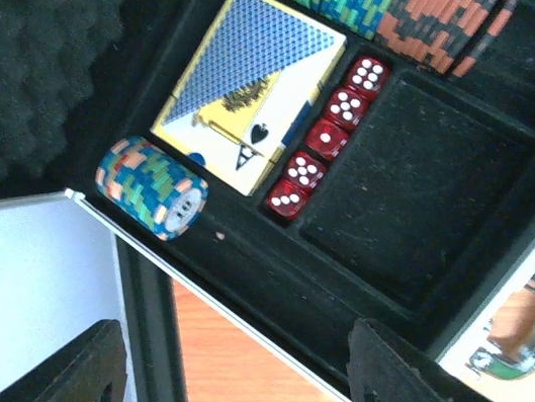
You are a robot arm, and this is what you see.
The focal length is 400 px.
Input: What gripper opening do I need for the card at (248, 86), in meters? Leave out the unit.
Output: 0.067
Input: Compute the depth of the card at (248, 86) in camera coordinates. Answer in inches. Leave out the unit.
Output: 7.8
